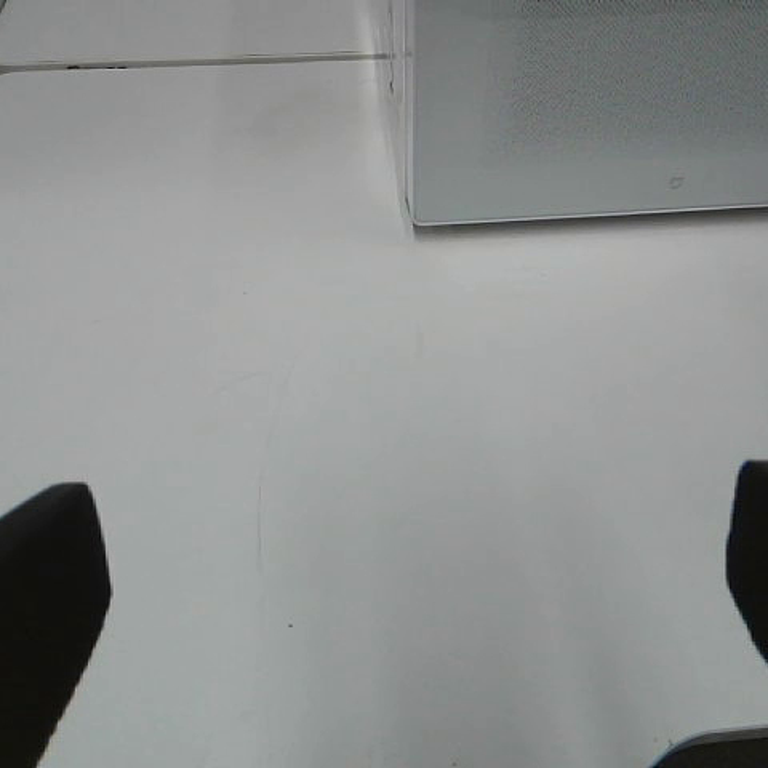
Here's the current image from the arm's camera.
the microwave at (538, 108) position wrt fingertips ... Right 7.6 centimetres, up 3.9 centimetres and forward 38.7 centimetres.
